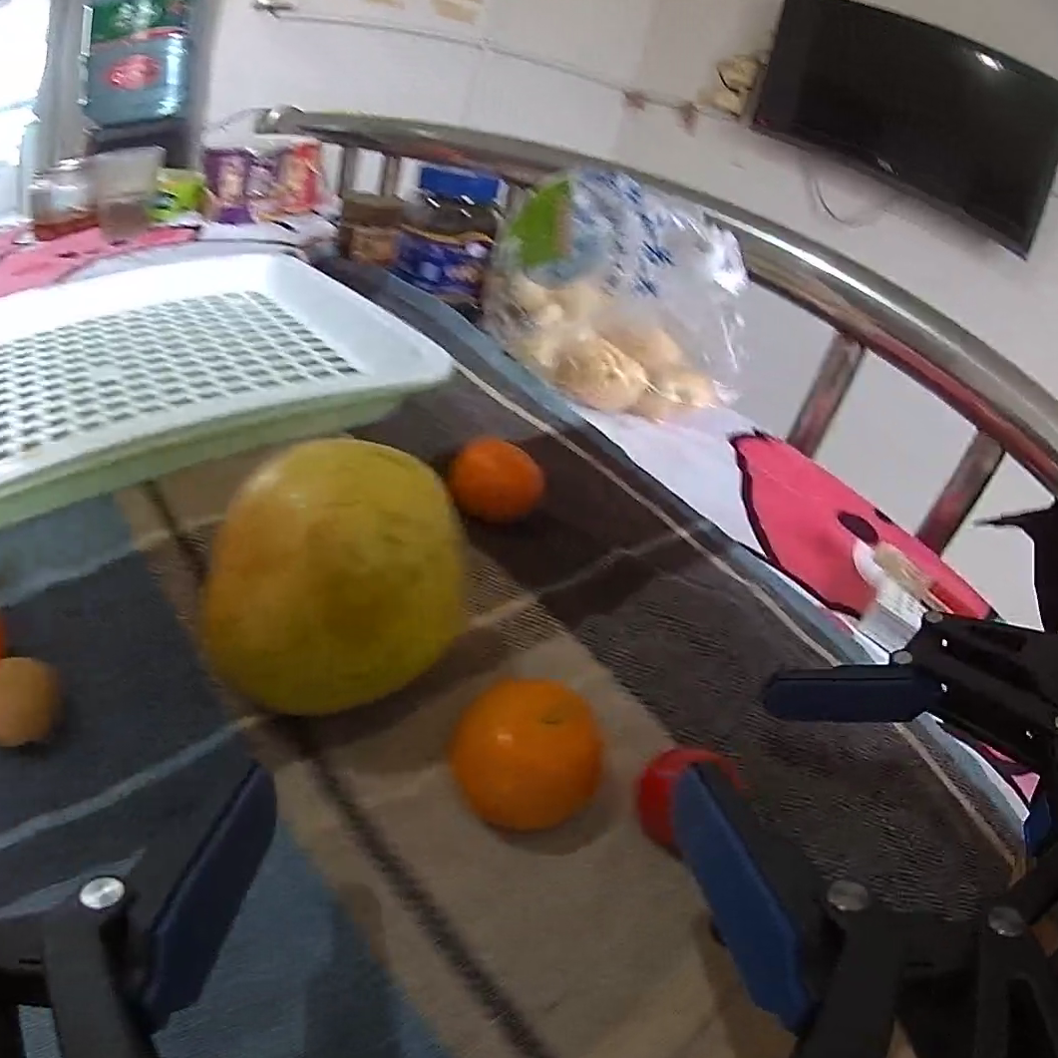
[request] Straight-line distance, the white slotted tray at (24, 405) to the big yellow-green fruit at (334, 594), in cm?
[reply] 25.5 centimetres.
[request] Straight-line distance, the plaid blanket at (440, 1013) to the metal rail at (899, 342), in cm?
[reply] 48.7 centimetres.
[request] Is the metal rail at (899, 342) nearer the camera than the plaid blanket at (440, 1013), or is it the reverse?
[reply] The plaid blanket.
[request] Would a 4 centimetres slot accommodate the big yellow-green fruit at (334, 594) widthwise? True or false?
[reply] False.
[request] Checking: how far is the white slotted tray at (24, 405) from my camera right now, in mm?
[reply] 249 millimetres.
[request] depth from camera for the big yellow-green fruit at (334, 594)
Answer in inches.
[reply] 5.5 inches.
